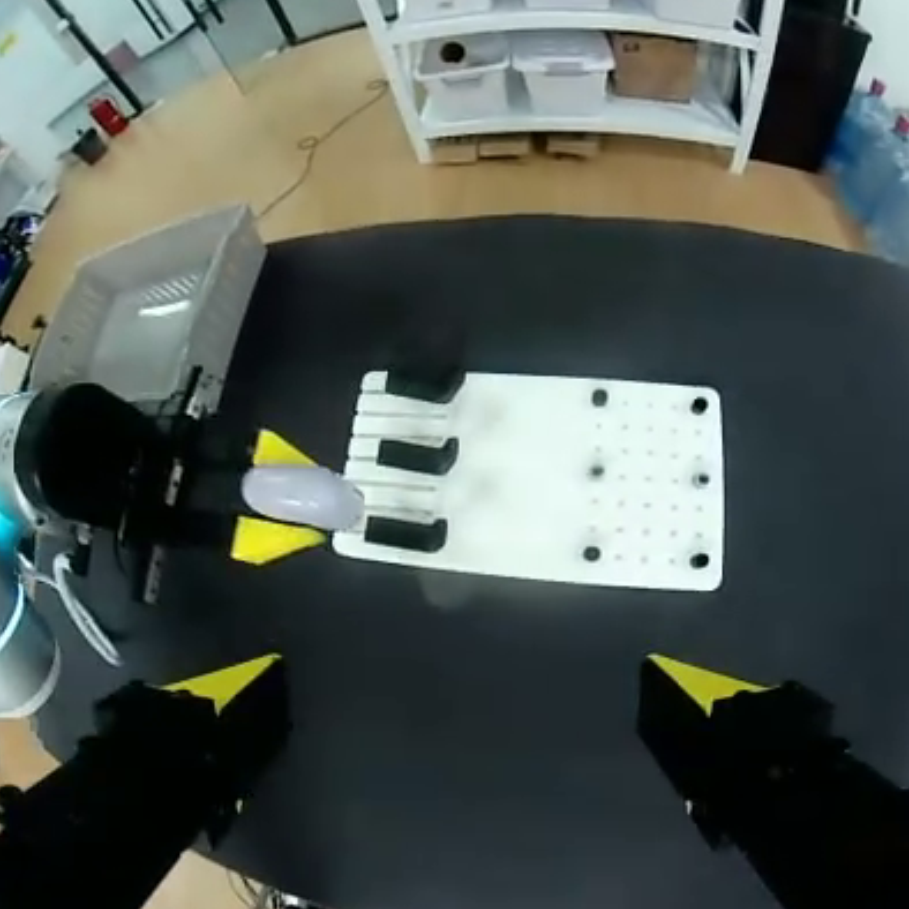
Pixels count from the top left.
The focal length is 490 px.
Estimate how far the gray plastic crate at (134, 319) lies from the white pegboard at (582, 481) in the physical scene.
60.2 centimeters

